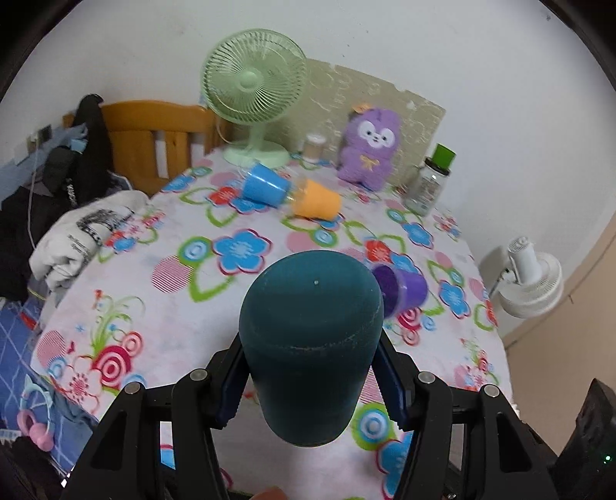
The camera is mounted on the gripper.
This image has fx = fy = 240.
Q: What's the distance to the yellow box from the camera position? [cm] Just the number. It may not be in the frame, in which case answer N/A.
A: N/A
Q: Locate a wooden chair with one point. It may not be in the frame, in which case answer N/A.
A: (154, 135)
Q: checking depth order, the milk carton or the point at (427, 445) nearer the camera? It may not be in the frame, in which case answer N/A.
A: N/A
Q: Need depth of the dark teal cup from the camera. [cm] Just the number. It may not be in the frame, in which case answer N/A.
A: 7.3
